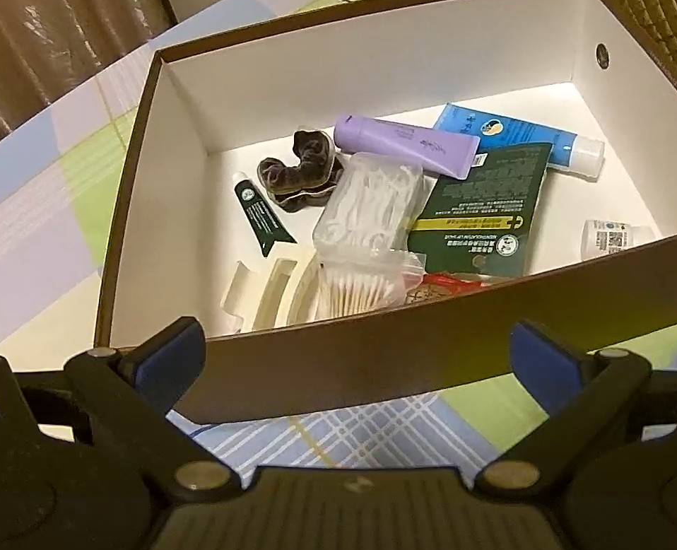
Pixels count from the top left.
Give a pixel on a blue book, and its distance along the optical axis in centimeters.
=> I'd need a view that shows the blue book, and this one doesn't.
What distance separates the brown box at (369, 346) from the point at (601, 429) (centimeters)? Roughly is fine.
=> 17 centimetres
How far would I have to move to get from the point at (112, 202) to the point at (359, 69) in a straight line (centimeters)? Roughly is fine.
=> It comes to 25 centimetres.
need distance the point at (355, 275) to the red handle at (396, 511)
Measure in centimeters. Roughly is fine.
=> There isn't a red handle in this view.
